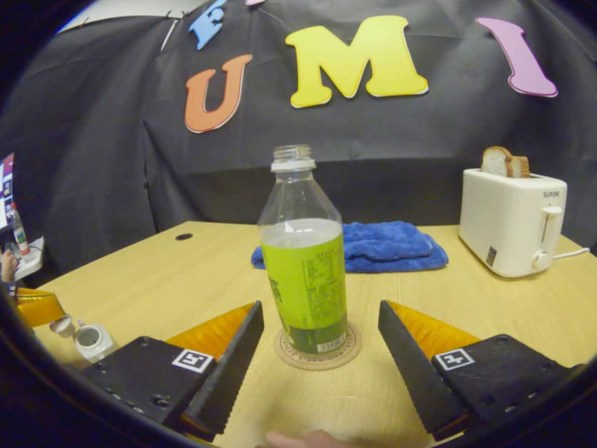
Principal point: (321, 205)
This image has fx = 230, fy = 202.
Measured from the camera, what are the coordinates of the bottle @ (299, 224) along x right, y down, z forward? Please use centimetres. (-1.4, 1.3, 14.7)
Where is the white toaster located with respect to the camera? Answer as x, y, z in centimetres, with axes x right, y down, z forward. (26.0, 1.5, 23.4)
